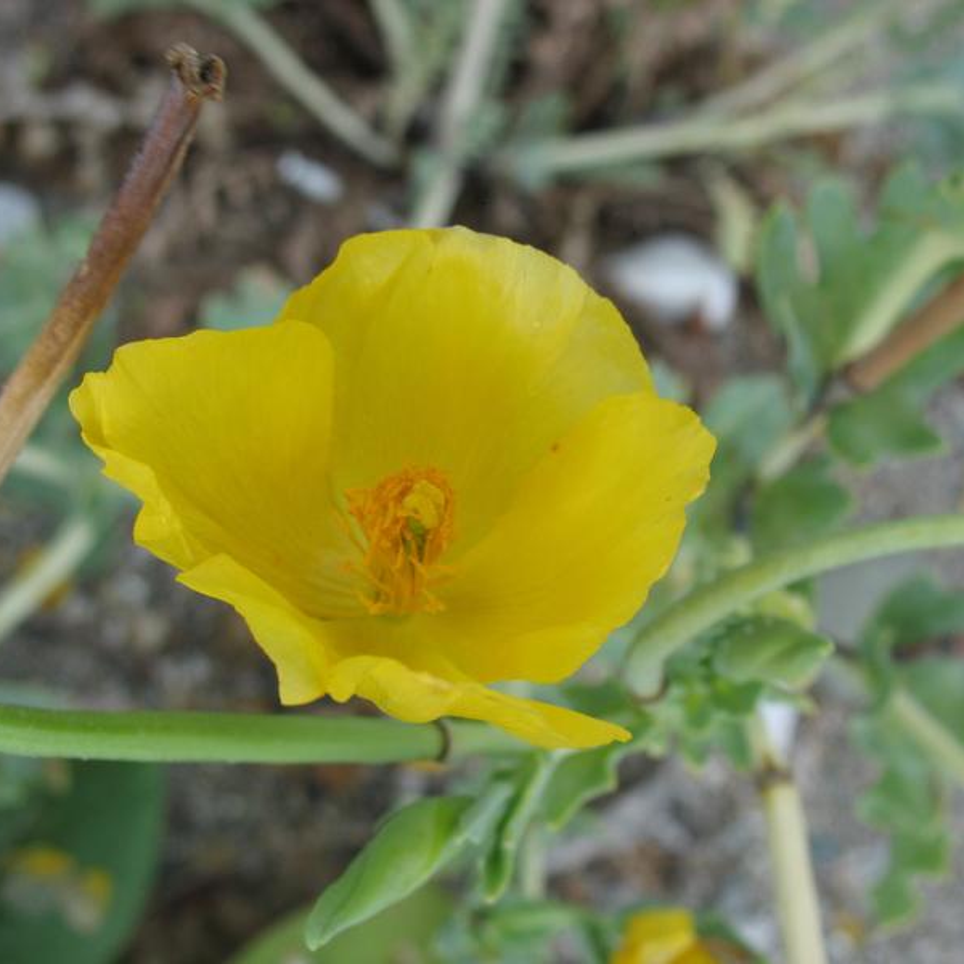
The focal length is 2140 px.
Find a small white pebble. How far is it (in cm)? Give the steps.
Position in the image: (675, 280)
Edges: (608, 259), (735, 299)
Apparent size = √((735 − 608)² + (299 − 259)²) = 133 px
Actual size ≈ 2.2 cm
Depth = focal length × actual size / apparent size = 2140 × 2.2 / 133 = 35.4 cm
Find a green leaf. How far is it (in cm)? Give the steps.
Position in the image: (858, 264)
Edges: (775, 325), (961, 190)
Apparent size = √((961 − 775)² + (325 − 190)²) = 230 px
Actual size ≈ 2.7 cm
Depth = focal length × actual size / apparent size = 2140 × 2.7 / 230 = 25.1 cm
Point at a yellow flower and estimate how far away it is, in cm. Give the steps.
Position in the image: (413, 474)
Edges: (76, 416), (678, 522)
Apparent size = √((678 − 76)² + (522 − 416)²) = 611 px
Actual size ≈ 5.9 cm
Depth = focal length × actual size / apparent size = 2140 × 5.9 / 611 = 20.7 cm
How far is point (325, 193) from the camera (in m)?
0.353
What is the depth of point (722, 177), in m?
0.363
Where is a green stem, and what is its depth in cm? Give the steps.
Position in the image: (728, 129)
Edges: (516, 164), (956, 93)
Apparent size = √((956 − 516)² + (164 − 93)²) = 446 px
Actual size ≈ 7.2 cm
Depth = focal length × actual size / apparent size = 2140 × 7.2 / 446 = 34.5 cm
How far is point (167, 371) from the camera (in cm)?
19.3
